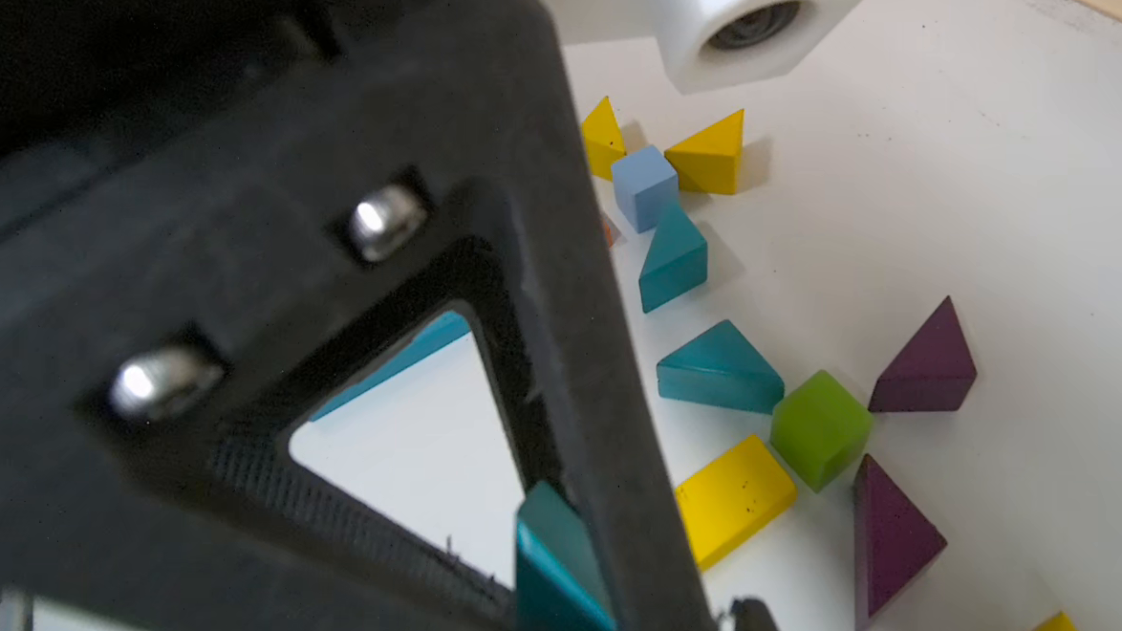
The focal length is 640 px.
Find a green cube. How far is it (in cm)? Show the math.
Location: (822, 423)
Opposite edges: (784, 461), (852, 398)
Apparent span = √((852 − 784)² + (461 − 398)²) = 93 px
Real span ≈ 3.8 cm
Depth = focal length × real span / apparent span = 640 × 3.8 / 93 = 26.2 cm
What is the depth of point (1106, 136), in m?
0.39
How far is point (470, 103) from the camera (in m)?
0.06
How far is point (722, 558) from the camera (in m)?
0.27
